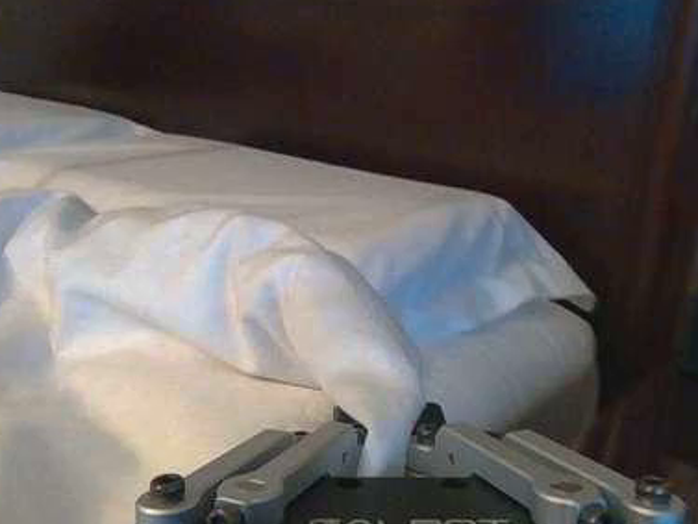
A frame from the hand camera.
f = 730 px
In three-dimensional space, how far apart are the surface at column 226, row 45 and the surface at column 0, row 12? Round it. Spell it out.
eighty-three centimetres
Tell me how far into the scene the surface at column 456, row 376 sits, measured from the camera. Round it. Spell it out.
sixty-six centimetres
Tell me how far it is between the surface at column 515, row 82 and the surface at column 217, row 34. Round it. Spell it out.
fifty-nine centimetres
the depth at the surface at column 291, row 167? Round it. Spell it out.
ninety-nine centimetres
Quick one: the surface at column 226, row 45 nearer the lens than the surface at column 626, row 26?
no
